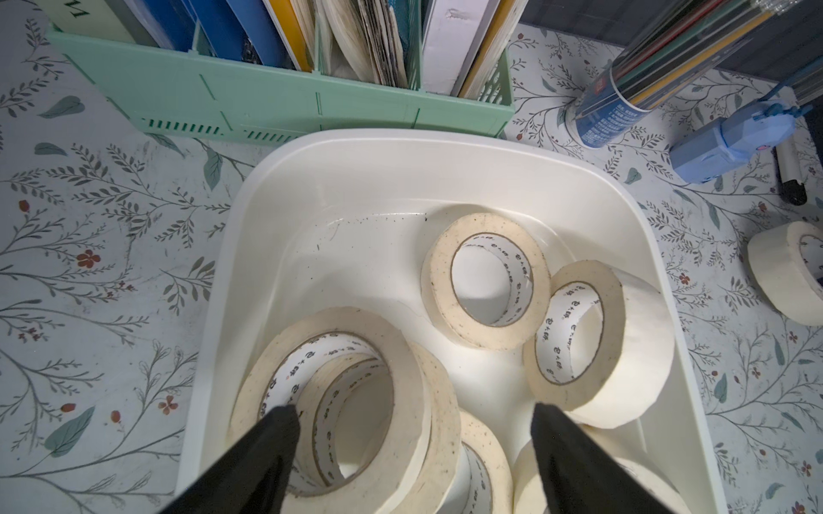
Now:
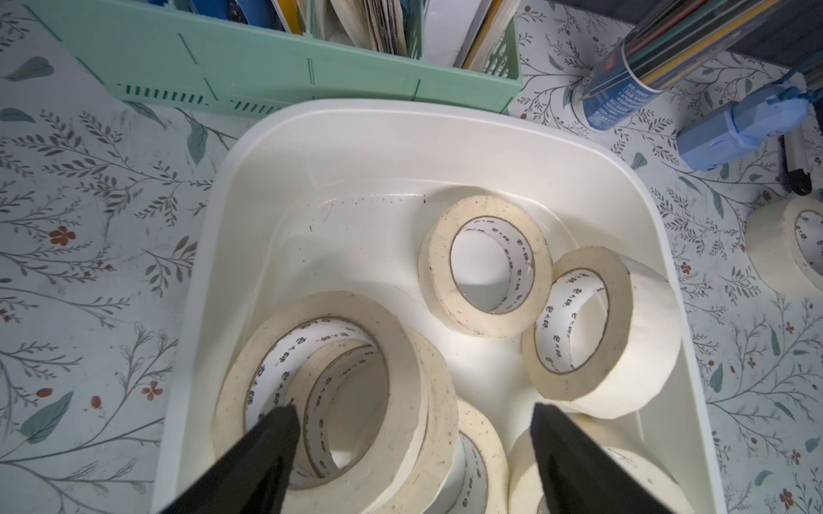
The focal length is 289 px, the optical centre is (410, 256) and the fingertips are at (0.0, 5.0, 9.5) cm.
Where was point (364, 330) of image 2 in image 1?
[370, 344]
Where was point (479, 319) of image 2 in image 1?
[480, 332]
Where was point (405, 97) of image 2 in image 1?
[406, 124]
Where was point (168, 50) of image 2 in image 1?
[189, 88]
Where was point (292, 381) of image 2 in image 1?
[301, 394]
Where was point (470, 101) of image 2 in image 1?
[466, 126]
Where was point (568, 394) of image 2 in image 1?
[567, 404]
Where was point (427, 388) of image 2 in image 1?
[431, 399]
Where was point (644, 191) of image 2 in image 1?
[635, 207]
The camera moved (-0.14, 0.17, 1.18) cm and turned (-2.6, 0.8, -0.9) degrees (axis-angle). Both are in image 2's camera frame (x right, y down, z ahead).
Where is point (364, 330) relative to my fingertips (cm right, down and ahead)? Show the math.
In image 1: (370, 344)
Lens distortion: small
Without the rotation = (370, 344) rotated by (2.6, -0.8, 0.9) degrees = (365, 329)
Shift in x = 365 - 364 = 1 px, too small to triangulate
Estimated depth: about 17.3 cm
Right of the camera: about -2.7 cm
Down from the camera: about 4.2 cm
From the fingertips = (right, down, depth) - fingertips = (-2.7, 4.2, 17.3) - (0.0, 5.0, 9.5) = (-2.7, -0.8, 7.8) cm
Would the fingertips close on that exact spot? no
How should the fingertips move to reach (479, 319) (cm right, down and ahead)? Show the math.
In image 1: (480, 332)
Lens distortion: small
Without the rotation = (480, 332) rotated by (2.6, -0.8, 0.9) degrees = (474, 319)
Shift in x = 474 - 479 = -5 px, too small to triangulate
Estimated depth: about 23.6 cm
Right of the camera: about 5.6 cm
Down from the camera: about 4.8 cm
From the fingertips = (right, down, depth) - fingertips = (5.6, 4.8, 23.6) - (0.0, 5.0, 9.5) = (5.6, -0.2, 14.1) cm
Would the fingertips close on that exact spot? no
